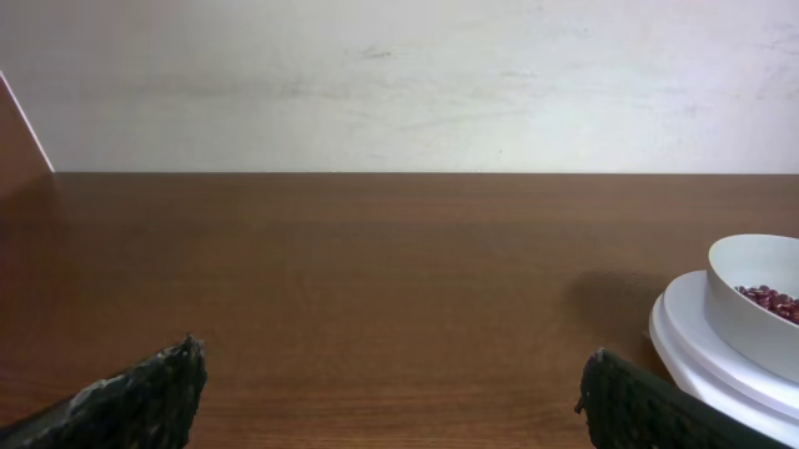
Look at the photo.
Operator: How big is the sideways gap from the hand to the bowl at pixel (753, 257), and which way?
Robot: 0.270 meters right
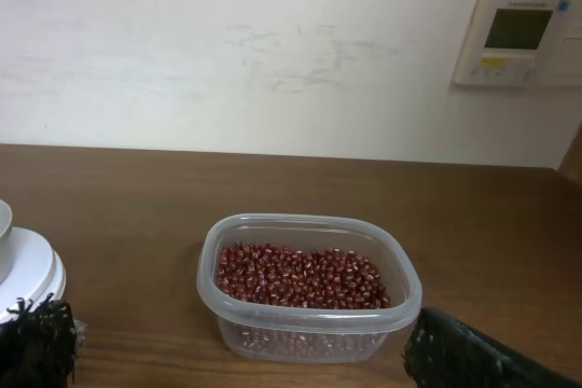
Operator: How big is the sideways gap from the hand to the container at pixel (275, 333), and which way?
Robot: 0.019 meters right
